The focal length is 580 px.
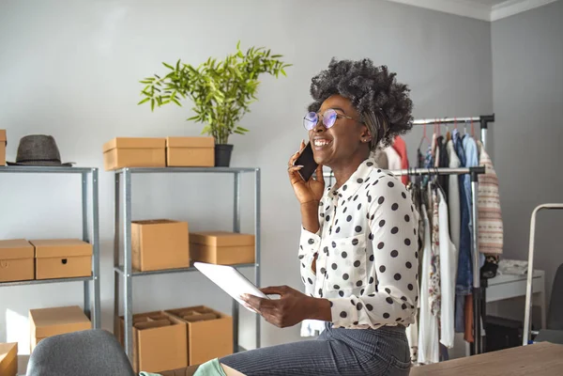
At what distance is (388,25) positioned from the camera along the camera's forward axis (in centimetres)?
421

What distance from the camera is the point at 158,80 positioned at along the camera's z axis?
3271 millimetres

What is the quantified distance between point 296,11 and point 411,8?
1.05 meters

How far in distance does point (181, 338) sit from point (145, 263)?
42 centimetres

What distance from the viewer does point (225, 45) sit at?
354 centimetres

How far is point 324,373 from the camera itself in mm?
1519

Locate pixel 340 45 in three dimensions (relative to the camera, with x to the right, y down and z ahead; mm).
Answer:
(401, -972, 3982)

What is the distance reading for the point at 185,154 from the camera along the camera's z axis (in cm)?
286

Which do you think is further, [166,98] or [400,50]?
[400,50]

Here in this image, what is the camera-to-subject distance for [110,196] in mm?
3199

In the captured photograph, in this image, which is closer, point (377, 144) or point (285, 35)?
point (377, 144)

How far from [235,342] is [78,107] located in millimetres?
1554

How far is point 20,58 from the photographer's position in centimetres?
296

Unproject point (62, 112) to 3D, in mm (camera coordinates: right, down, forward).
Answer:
(-1153, -397, 3062)

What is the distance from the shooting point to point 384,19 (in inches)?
165

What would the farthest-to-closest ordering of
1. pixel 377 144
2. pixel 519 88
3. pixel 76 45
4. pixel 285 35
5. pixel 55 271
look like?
pixel 519 88 → pixel 285 35 → pixel 76 45 → pixel 55 271 → pixel 377 144

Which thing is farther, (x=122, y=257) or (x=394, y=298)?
(x=122, y=257)

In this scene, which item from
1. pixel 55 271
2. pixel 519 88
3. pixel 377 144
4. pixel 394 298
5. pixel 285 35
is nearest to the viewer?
pixel 394 298

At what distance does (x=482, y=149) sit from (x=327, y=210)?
1.98 meters

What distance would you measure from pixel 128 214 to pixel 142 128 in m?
0.69

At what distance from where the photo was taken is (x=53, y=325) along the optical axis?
2.53 meters

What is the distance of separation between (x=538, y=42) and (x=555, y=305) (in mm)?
2136

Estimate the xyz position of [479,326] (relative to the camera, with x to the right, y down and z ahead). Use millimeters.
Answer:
(1108, 776, 3266)
